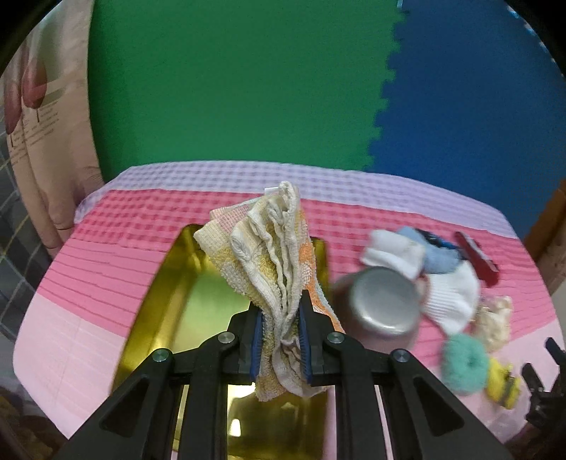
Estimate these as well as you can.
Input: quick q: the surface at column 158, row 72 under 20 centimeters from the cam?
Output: No.
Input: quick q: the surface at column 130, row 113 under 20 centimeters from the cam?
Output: No.
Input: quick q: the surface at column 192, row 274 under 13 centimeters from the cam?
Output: No.
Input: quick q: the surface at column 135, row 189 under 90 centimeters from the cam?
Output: Yes.
